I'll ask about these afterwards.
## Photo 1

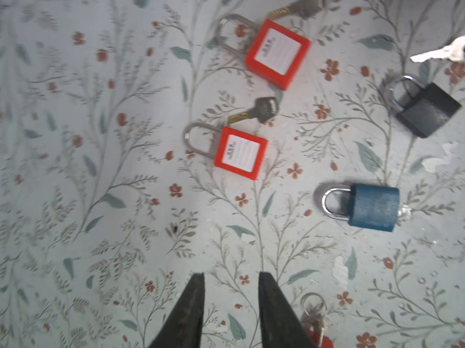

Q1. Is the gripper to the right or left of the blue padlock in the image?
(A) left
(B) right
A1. (A)

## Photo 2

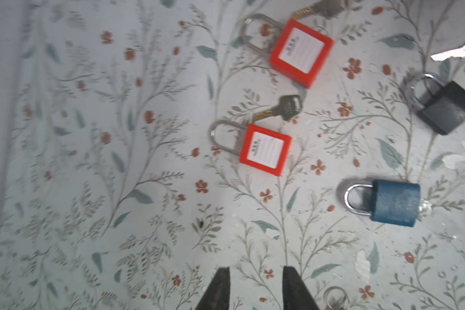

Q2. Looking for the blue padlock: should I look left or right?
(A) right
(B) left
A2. (A)

